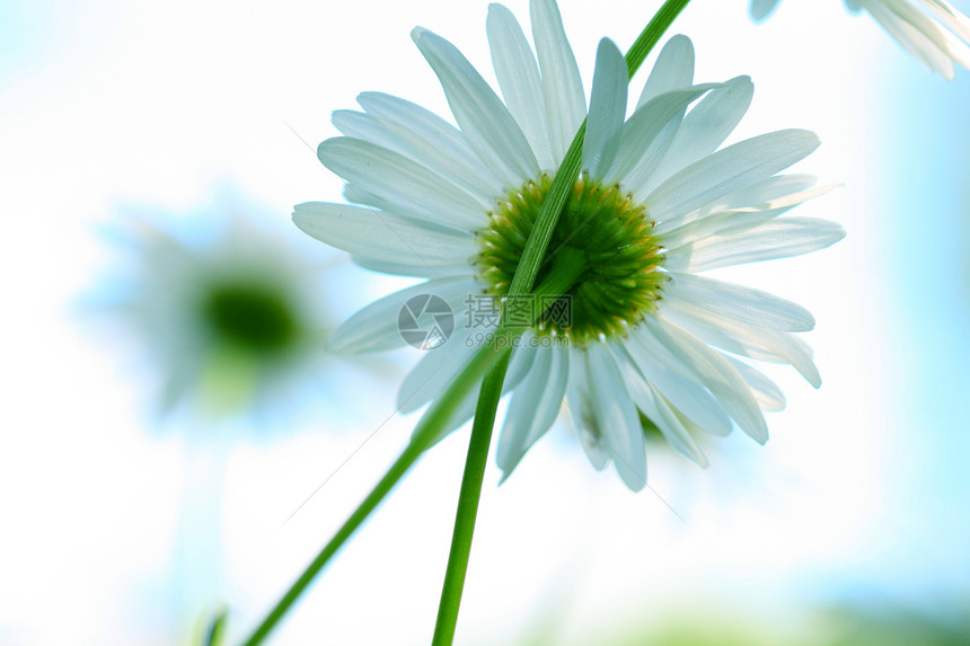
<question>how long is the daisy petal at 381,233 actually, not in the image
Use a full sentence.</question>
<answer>A ruler laid along the daisy petal at 381,233 would read about 0.7 in.</answer>
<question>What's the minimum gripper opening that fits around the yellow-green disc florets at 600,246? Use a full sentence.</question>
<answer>Measured across, the yellow-green disc florets at 600,246 comes to 0.7 in.</answer>
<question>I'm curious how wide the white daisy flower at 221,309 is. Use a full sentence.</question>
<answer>Side to side, the width of the white daisy flower at 221,309 is about 1.7 in.</answer>
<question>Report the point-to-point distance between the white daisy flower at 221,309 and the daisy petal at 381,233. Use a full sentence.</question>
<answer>The daisy petal at 381,233 lies at a distance from the white daisy flower at 221,309 of about 3.5 in.</answer>
